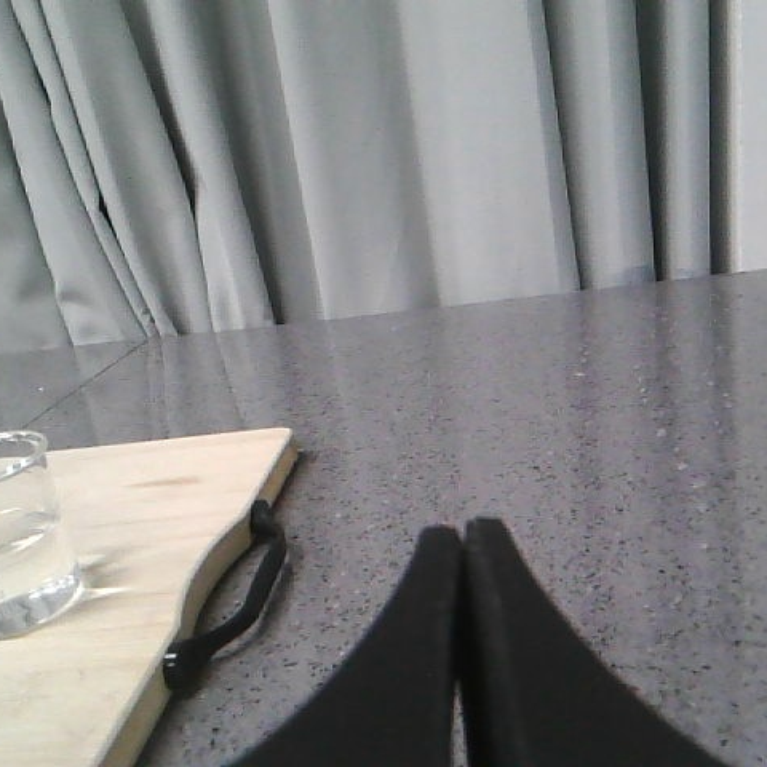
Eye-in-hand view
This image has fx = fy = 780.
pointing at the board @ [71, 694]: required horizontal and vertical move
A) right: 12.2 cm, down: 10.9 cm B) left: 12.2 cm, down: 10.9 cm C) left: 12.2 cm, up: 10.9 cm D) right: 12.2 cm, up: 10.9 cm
B)
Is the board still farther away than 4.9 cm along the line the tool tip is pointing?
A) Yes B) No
A)
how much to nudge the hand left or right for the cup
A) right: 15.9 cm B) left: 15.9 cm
B)
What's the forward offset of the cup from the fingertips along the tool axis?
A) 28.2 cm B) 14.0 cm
B)
